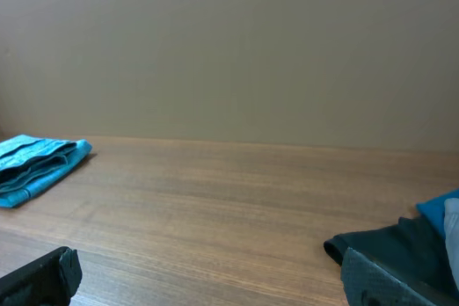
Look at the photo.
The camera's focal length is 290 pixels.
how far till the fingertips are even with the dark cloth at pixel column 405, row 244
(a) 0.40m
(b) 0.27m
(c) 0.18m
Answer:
(c)
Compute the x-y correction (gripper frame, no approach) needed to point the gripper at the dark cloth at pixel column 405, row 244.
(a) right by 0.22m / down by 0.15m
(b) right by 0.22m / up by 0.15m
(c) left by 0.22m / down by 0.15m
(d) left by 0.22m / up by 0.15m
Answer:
(a)
